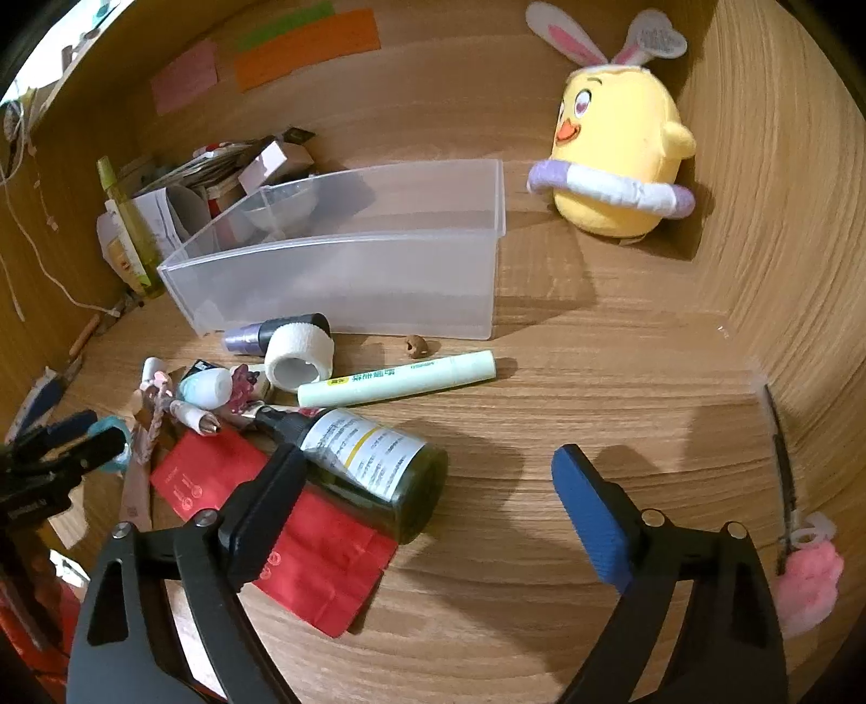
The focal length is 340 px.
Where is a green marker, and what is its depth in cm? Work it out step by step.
Location: (400, 379)
Edge pixels: (297, 401), (495, 364)
Apparent size = √((495 − 297)² + (401 − 364)²) = 201 px
Physical size ≈ 10.9 cm
Distance = focal length × physical size / apparent size = 340 × 10.9 / 201 = 18.4 cm
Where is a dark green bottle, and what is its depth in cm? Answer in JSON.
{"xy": [374, 465], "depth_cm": 11.0}
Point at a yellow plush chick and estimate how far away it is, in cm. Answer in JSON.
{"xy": [617, 157], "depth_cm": 19.5}
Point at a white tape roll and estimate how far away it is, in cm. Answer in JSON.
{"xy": [297, 357], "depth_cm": 16.9}
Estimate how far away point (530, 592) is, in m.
0.10
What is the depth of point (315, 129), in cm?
34.2
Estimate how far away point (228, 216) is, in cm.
26.2
